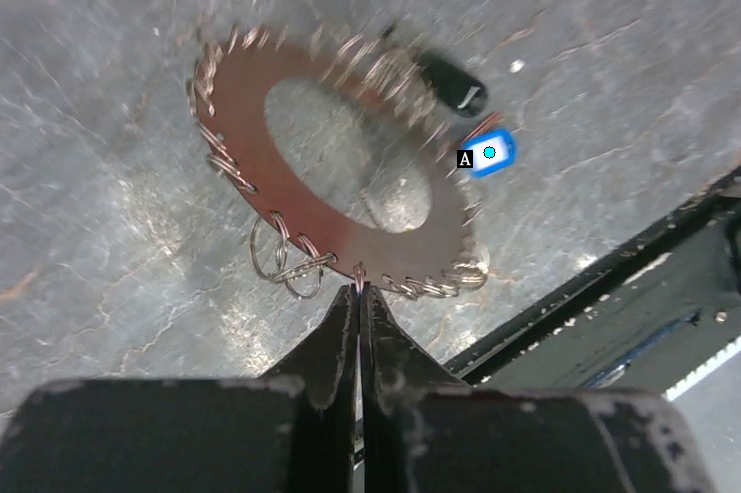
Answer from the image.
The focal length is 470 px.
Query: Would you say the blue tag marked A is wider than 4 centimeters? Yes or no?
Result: no
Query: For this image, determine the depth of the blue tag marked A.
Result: 28.0 centimeters
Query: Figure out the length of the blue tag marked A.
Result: 3.4 centimeters
